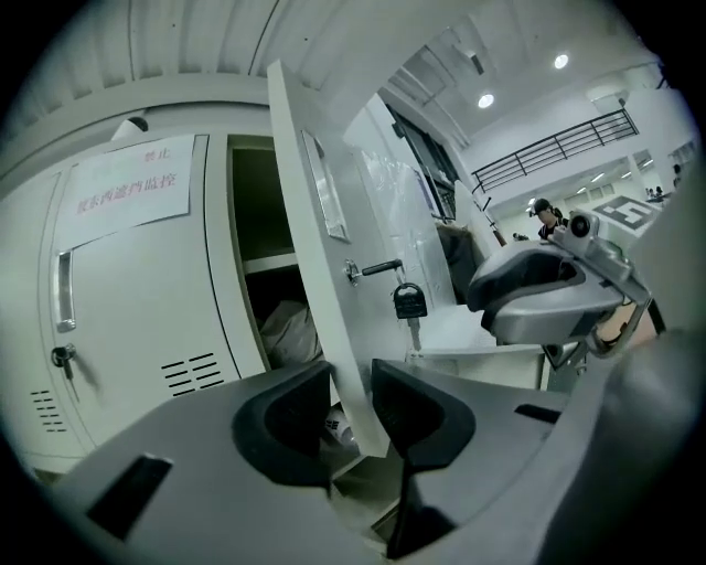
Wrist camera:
Let me check the distance from the point at (231, 355) to the door at (314, 243). In m, please. Leave out the unit. Answer: 0.170
Let me check the distance from the point at (487, 236) to the point at (266, 266). In m, please. Leave out the unit. Answer: 1.157
Let me check the distance from the point at (274, 198) to the point at (360, 134). In m, please. Leave out the unit. Answer: 1.321
